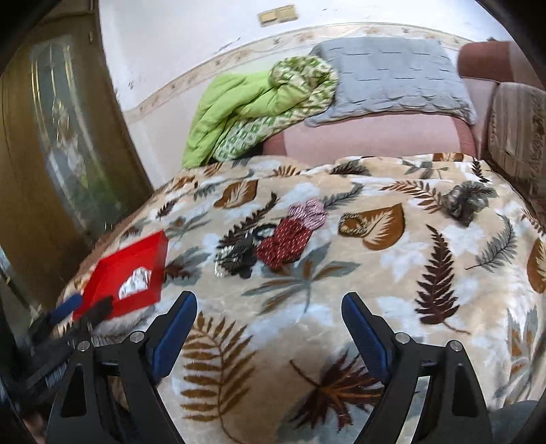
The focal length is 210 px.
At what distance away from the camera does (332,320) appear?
214 mm

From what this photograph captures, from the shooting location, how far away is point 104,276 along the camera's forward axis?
437 millimetres

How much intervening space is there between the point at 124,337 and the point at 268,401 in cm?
26.5

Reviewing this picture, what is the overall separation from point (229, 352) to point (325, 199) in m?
0.373

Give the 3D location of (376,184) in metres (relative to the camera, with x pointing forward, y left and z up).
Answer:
(0.465, -0.269, 0.131)

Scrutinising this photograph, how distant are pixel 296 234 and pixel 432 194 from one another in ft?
1.138

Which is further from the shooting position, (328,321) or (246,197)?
(246,197)

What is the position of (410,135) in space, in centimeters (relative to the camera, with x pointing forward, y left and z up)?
(49.7, -45.1, 32.2)

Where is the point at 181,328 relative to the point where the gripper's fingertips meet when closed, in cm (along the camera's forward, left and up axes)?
(-4.0, 4.4, -0.8)

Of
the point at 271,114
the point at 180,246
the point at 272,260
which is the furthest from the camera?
the point at 271,114

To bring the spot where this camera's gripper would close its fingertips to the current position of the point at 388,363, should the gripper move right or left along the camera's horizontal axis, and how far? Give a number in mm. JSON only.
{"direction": "right", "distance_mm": 44}

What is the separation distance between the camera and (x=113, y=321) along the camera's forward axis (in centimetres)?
29.3

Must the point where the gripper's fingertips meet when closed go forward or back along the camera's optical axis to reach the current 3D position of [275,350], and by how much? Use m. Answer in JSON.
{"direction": "forward", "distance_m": 0.077}

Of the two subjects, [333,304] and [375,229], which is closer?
[333,304]

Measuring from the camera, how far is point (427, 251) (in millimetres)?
265

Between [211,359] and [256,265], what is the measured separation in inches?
6.98

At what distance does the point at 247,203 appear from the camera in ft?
1.832

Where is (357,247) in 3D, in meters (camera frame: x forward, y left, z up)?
(0.320, -0.143, -0.017)

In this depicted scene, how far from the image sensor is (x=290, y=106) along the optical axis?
23.32 inches

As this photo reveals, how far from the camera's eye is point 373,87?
483mm

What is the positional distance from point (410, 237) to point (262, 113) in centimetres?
61.5

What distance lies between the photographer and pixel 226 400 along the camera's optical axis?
0.171 meters

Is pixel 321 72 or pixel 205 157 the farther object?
pixel 205 157

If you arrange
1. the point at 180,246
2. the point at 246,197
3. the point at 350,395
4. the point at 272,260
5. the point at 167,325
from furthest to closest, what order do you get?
the point at 246,197, the point at 180,246, the point at 272,260, the point at 350,395, the point at 167,325

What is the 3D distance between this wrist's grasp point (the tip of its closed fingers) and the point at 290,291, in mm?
157

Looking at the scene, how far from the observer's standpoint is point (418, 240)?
291 millimetres

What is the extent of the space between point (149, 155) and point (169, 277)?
1.134 meters
